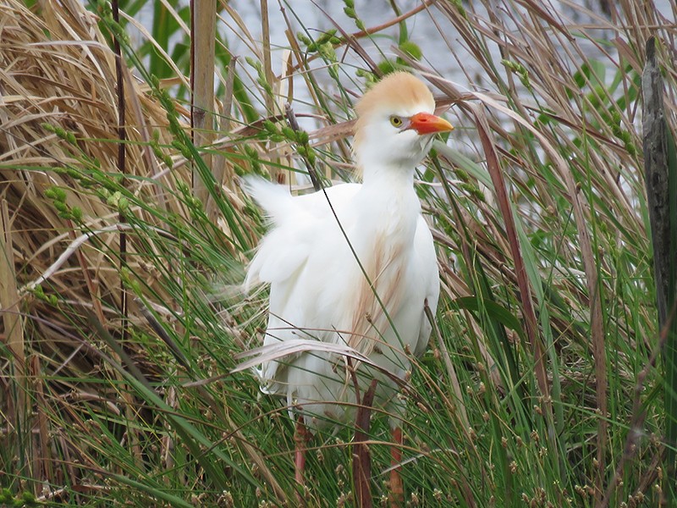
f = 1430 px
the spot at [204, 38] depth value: 4 feet.
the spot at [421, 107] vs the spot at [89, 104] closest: The spot at [421, 107].
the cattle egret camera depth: 4 feet.
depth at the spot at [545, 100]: 5 feet.
